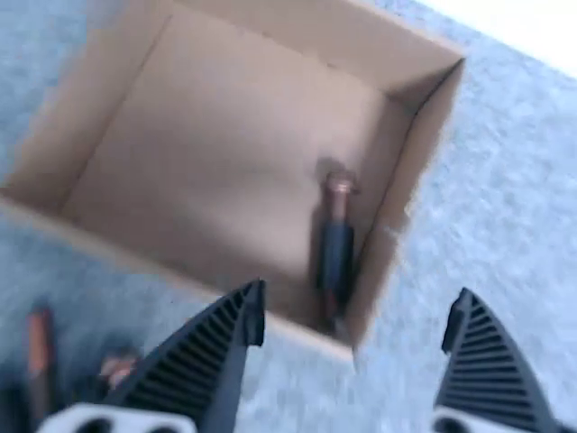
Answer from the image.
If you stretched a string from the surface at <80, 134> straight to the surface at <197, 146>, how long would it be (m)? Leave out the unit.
0.06

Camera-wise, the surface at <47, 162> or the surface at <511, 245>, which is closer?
surface at <47, 162>

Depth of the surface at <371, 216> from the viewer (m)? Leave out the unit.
0.22

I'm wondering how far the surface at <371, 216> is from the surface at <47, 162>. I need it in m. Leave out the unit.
0.16

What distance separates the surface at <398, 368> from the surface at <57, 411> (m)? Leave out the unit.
0.16

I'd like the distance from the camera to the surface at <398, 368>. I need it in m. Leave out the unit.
0.21

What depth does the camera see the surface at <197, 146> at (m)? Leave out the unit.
0.22

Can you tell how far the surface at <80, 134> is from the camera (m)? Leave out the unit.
0.20

